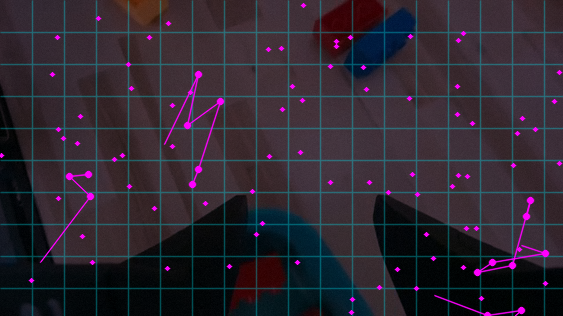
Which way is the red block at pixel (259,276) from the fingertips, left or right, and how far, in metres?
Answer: left: 0.027
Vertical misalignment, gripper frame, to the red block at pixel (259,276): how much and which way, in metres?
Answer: down: 0.082
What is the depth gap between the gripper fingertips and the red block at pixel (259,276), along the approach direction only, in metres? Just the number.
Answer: 0.052
